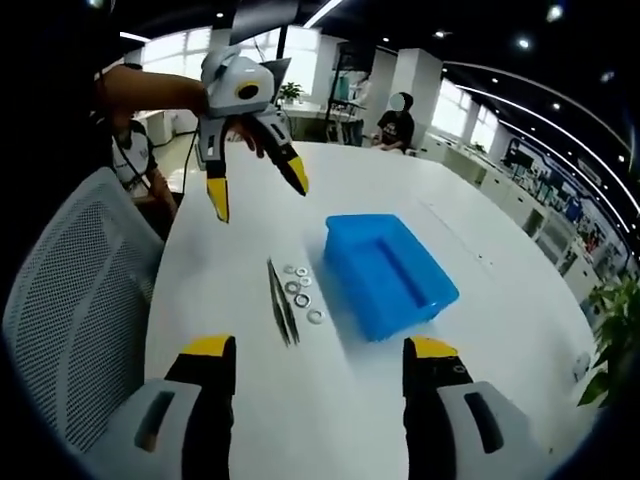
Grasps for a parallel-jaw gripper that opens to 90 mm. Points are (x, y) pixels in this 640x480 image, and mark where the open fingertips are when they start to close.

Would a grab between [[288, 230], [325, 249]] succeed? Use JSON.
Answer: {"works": false, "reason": "finger_hits_object"}

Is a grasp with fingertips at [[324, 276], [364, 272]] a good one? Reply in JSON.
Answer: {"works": true}

